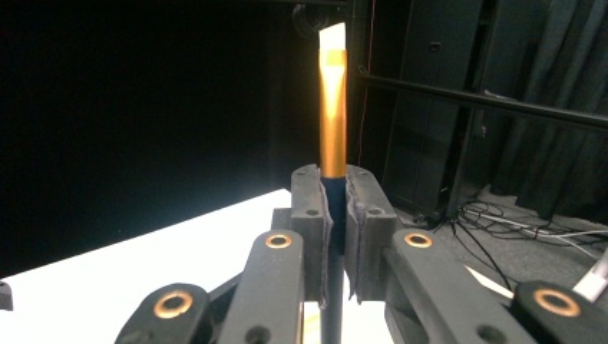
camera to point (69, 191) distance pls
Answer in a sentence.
Point (69, 191) sits about 0.92 m away.
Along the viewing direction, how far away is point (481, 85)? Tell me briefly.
Roughly 1.31 m from the viewpoint.
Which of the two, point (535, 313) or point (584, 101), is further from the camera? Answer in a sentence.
It would be point (584, 101).
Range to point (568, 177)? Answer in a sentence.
Point (568, 177) sits about 1.62 m away.
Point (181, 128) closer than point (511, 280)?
yep
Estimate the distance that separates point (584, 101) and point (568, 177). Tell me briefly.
Around 0.39 m.
